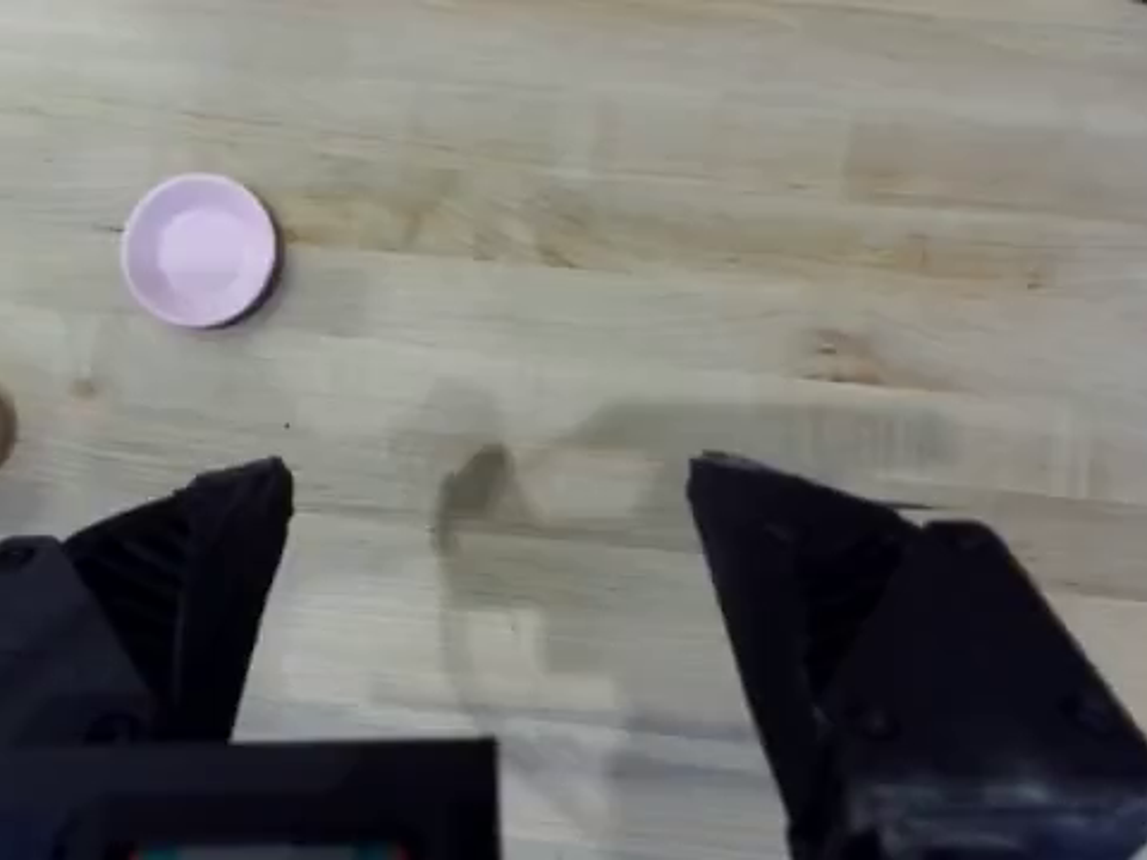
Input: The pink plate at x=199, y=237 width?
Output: Looks like 7.9 cm.
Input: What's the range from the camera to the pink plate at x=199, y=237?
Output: The camera is 45.1 cm from the pink plate at x=199, y=237.
